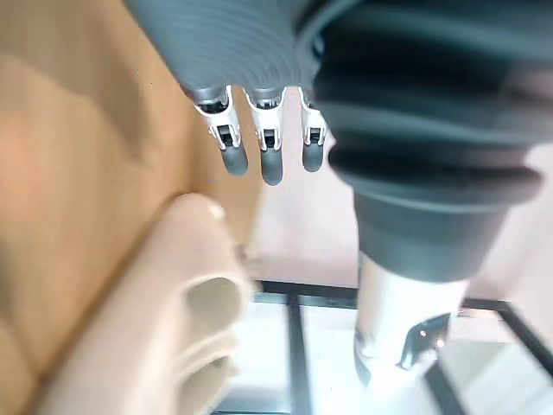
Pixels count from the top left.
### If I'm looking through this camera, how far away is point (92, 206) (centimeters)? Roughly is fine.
9 cm.

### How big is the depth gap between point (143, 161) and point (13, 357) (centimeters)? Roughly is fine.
5 cm.

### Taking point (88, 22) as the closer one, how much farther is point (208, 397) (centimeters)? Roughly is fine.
16 cm.

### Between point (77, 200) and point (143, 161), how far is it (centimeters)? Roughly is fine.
4 cm.

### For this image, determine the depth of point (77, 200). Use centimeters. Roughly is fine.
8 cm.

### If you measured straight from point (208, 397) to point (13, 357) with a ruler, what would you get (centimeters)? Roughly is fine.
20 cm.

